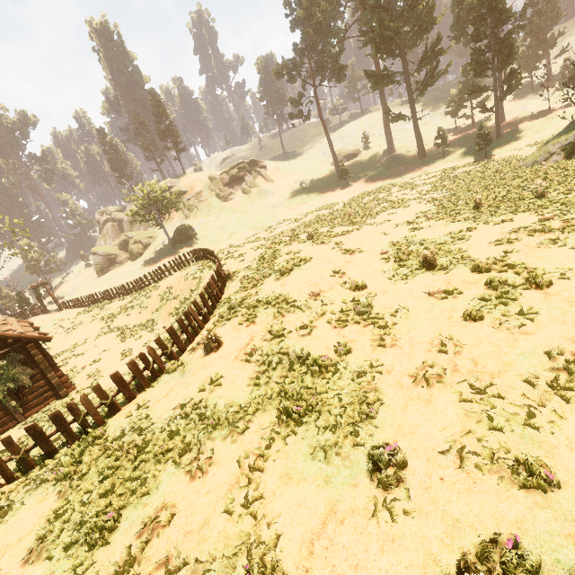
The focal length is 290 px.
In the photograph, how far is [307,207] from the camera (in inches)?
1597

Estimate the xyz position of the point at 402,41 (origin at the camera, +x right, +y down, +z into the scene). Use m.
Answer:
(14.87, -31.65, 37.03)

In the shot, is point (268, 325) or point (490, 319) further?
point (268, 325)

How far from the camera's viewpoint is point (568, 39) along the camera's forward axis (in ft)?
175

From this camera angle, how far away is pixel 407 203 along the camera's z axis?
23969mm

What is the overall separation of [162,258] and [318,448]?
4270 cm

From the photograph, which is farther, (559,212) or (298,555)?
(559,212)

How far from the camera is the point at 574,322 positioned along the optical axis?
649 cm

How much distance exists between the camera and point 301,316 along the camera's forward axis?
34.9ft

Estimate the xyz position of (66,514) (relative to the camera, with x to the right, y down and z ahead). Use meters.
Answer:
(-4.88, 5.02, 6.36)

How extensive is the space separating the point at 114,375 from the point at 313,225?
2312 cm

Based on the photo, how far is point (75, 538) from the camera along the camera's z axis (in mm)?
5809

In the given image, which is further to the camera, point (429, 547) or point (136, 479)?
point (136, 479)

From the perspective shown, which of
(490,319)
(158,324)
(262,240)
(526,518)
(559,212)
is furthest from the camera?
(262,240)

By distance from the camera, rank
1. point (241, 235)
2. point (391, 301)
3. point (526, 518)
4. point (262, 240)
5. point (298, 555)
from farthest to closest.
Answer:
1. point (241, 235)
2. point (262, 240)
3. point (391, 301)
4. point (298, 555)
5. point (526, 518)

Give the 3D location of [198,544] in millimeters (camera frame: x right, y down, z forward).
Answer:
(-1573, 4529, 5059)

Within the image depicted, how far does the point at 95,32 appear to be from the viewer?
70.2 m

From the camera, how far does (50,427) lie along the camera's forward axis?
1318cm

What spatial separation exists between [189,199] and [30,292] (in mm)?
49202

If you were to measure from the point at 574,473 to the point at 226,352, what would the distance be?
341 inches

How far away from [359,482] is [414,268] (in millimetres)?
9141

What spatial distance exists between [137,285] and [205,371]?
73.5ft

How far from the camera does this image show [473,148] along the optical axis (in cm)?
3534
